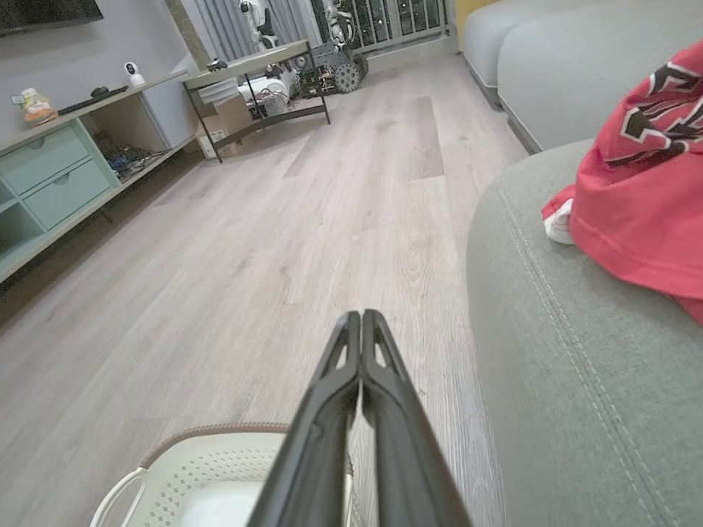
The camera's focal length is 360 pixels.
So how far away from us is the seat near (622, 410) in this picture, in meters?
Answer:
0.20 metres
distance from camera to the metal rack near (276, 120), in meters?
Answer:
2.37 metres
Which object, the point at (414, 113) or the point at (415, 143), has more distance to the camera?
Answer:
the point at (414, 113)
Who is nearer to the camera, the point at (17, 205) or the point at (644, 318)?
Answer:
the point at (644, 318)
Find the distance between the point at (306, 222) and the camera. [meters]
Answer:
1.27 metres
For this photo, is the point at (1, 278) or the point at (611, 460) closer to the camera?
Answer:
the point at (611, 460)
